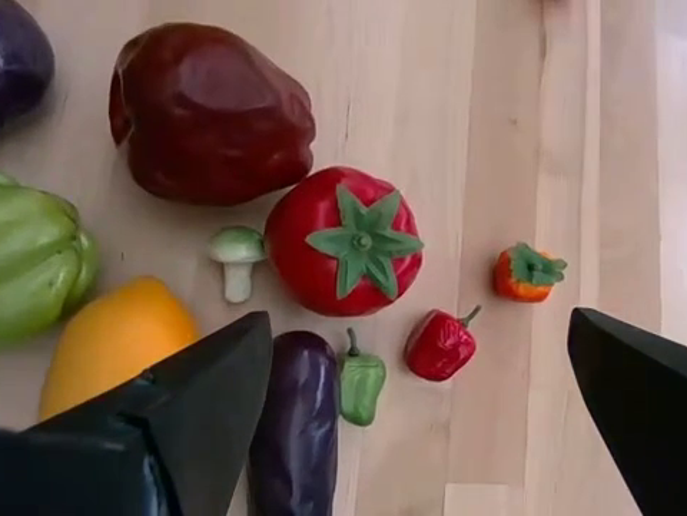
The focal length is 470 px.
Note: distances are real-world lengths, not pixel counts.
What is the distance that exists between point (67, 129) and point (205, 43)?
0.324 ft

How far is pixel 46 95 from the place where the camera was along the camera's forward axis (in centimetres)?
23.3

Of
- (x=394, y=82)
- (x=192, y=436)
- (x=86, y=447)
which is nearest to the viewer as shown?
(x=86, y=447)

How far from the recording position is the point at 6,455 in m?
0.043

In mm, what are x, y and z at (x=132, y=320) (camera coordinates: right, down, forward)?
(-81, 24, 183)

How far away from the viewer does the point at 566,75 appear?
0.303m

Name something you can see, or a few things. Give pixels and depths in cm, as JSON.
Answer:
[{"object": "small green pepper", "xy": [359, 387], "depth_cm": 21.7}, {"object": "purple eggplant", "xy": [294, 424], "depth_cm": 19.0}, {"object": "red tomato", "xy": [344, 240], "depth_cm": 18.7}, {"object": "small red pepper", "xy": [441, 344], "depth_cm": 22.8}]

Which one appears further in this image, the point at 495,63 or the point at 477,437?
the point at 495,63

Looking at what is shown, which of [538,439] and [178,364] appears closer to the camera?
[178,364]

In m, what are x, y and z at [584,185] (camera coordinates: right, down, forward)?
(0.156, -0.047, 0.290)

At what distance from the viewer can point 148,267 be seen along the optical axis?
229 millimetres

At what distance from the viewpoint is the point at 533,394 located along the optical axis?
0.259 meters

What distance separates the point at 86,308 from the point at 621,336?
18.5cm

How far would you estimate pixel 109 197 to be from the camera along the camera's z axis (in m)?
0.231

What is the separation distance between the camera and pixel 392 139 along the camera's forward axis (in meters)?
0.268

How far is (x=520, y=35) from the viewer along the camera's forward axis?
300 millimetres

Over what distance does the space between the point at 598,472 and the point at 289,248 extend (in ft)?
0.736

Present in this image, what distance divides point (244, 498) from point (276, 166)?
156mm
